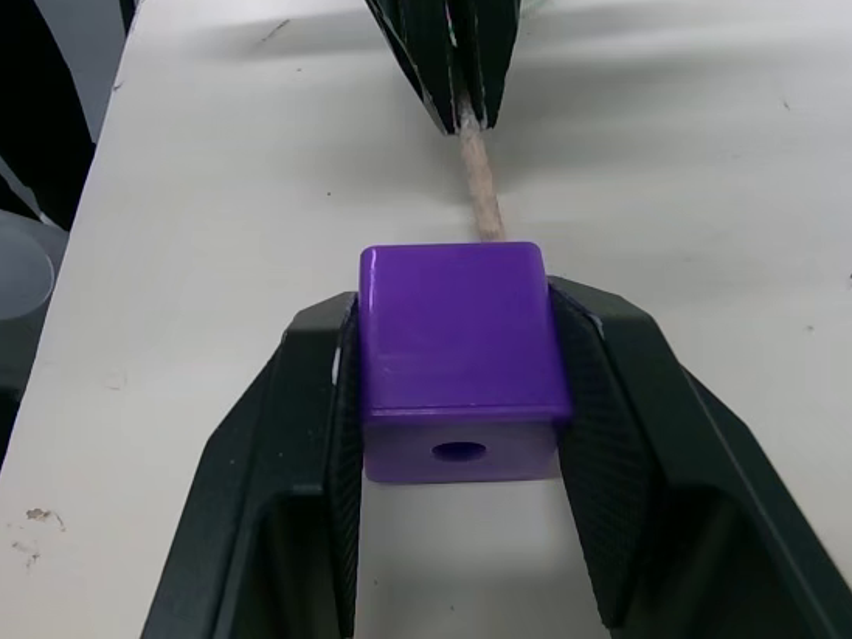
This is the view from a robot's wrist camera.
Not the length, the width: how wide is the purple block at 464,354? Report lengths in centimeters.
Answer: 3
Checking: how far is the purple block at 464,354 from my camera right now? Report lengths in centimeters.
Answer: 8
